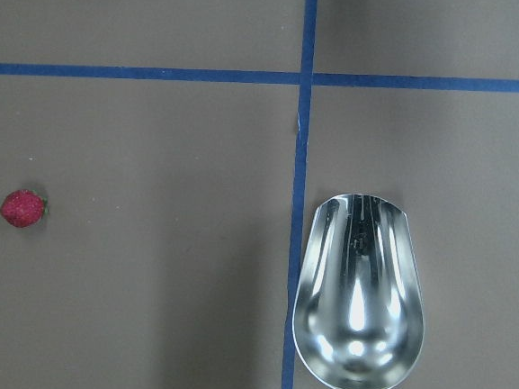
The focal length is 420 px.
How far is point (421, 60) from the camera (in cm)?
33.9
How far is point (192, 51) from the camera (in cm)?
35.5
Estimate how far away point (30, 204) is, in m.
0.350
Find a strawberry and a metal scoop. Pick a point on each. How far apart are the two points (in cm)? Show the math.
Strawberry: pixel (23, 209), depth ≈ 34.6 cm
Metal scoop: pixel (356, 291), depth ≈ 32.3 cm
Difference across the image ≈ 28.0 cm
Depth difference = 34.6 - 32.3 = 2.3 cm
Straight-line distance = √(difference across the image² + depth difference²) = √(28.0² + 2.3²) = 28.1 cm
